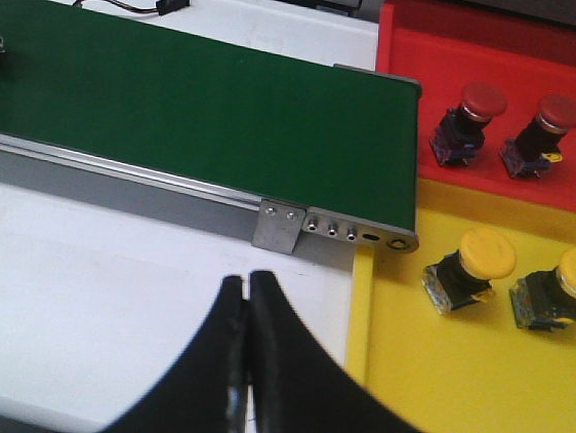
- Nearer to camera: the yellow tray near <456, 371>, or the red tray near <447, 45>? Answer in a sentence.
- Weighing the yellow tray near <456, 371> against the red tray near <447, 45> for camera distance, the nearer is the yellow tray.
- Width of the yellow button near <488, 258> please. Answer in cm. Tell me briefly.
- For the yellow button near <488, 258>, the width is 3.7 centimeters.
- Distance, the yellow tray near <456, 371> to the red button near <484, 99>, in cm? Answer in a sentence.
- A string stretched from the yellow tray near <456, 371> to the red button near <484, 99> would measure 21.6 centimeters.
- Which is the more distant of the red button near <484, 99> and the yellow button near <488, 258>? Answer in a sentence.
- Comparing the yellow button near <488, 258> and the red button near <484, 99>, the more distant object is the red button.
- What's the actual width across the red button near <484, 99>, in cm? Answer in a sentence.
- A grasp on the red button near <484, 99> requires a jaw opening of about 3.5 centimeters.
